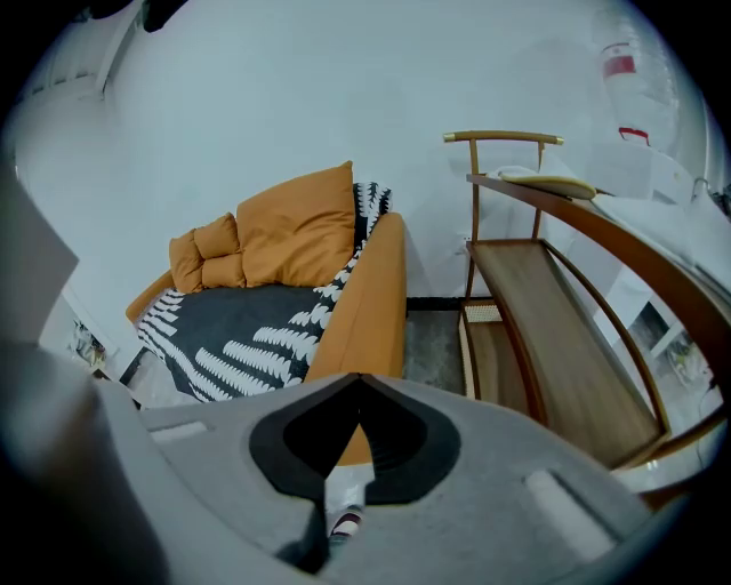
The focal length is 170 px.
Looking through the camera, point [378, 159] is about 496 mm away.
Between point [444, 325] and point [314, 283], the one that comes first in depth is point [314, 283].
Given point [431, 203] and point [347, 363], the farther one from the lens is point [431, 203].
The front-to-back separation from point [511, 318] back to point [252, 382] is 54 mm.
